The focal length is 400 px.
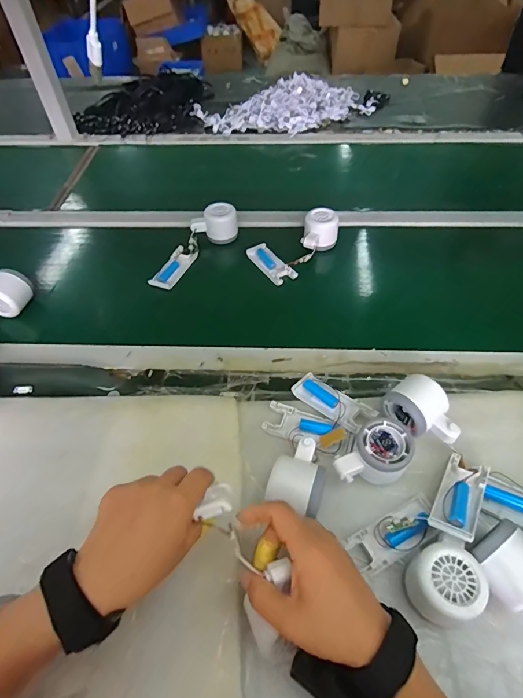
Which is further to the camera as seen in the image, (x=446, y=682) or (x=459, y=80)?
(x=459, y=80)

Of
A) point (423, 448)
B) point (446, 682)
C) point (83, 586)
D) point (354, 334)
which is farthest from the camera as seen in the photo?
point (354, 334)

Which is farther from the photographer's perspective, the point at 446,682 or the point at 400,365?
the point at 400,365

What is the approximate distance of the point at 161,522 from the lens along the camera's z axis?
12.21 inches

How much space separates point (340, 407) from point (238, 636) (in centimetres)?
25.1

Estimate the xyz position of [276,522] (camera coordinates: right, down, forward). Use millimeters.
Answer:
(12, 138, 315)

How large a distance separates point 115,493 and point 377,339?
23.36 inches

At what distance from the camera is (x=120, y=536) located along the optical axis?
299mm

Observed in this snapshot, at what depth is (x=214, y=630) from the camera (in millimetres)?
347

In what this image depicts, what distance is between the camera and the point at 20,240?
2.503 ft

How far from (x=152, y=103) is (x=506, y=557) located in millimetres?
1241

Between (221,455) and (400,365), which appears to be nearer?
(221,455)

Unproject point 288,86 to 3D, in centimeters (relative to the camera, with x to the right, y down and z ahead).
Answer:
(6.8, -66.8, 100.7)

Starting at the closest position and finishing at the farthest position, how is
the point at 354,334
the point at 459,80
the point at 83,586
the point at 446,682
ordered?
the point at 83,586
the point at 446,682
the point at 354,334
the point at 459,80

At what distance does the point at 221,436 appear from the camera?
47.3 centimetres

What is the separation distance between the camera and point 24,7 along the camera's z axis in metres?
0.844

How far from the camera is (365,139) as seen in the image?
94.9 cm

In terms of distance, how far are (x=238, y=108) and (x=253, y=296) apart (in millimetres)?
549

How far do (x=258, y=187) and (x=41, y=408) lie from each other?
2.079 feet

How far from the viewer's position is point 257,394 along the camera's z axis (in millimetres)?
513

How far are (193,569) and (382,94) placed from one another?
1.230m

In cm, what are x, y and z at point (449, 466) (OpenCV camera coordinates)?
(20.5, 12.8, 43.2)

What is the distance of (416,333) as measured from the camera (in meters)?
0.792
